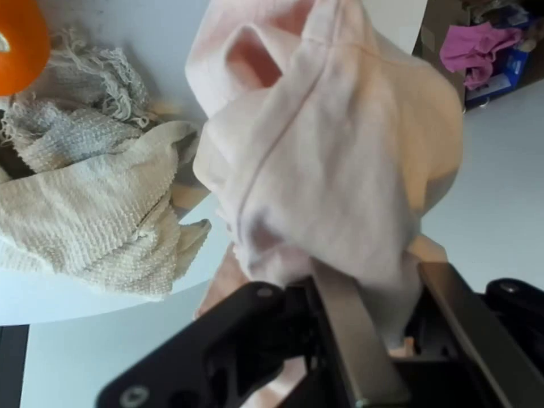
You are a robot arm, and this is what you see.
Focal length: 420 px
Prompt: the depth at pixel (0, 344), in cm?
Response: Pixel (0, 344) sits about 139.1 centimetres away.

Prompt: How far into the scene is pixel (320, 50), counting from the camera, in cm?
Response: 12.5 centimetres.

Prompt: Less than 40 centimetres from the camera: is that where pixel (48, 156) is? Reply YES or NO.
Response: YES

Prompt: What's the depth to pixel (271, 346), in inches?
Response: Roughly 4.6 inches.

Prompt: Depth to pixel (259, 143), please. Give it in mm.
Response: Roughly 125 millimetres from the viewpoint.

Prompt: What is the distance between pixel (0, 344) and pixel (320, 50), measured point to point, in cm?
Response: 164.7 centimetres or so.

